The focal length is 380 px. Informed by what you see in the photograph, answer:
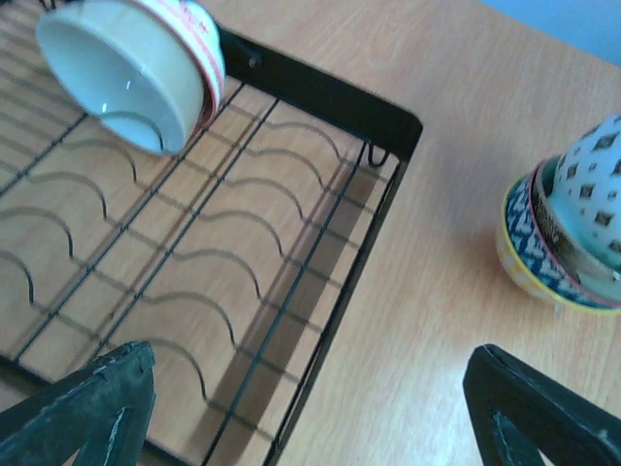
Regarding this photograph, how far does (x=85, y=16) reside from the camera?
0.737 ft

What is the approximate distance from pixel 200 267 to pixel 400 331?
0.160m

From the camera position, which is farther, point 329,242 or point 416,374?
point 329,242

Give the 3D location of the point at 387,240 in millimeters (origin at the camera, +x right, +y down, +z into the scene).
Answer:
(68, 9, 323)

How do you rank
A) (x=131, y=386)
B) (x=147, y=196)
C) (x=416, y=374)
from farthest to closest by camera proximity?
1. (x=147, y=196)
2. (x=416, y=374)
3. (x=131, y=386)

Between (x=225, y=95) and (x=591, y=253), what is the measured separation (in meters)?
0.319

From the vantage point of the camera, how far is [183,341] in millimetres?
262

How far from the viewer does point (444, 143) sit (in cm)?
38.6

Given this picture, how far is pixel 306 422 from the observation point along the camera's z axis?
25.1cm

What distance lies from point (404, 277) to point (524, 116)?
25.8 centimetres

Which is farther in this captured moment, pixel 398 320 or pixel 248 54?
pixel 248 54

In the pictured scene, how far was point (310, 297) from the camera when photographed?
290 mm

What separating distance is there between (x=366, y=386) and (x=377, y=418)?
0.071ft

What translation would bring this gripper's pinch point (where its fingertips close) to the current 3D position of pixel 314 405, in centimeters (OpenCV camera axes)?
(0.4, 8.5, 16.2)

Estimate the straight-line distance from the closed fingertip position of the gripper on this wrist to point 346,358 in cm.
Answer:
19.1

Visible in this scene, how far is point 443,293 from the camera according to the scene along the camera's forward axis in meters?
0.309

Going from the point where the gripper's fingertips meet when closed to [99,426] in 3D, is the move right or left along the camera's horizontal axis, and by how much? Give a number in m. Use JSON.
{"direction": "left", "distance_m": 0.041}

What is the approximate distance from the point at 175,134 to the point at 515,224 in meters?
0.260

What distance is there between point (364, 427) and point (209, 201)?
0.676 ft

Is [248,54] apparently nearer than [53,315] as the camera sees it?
No

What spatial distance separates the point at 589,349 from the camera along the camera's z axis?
30.6cm

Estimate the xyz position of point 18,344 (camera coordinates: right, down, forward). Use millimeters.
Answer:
(-188, 74, 245)

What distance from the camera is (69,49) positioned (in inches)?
10.44

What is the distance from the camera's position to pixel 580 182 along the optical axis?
229 millimetres

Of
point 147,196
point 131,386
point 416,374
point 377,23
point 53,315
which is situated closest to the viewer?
point 131,386

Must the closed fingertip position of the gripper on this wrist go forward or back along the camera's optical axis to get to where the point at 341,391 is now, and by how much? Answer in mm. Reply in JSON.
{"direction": "forward", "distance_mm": 168}

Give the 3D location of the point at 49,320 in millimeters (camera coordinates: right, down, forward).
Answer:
(-166, 58, 242)
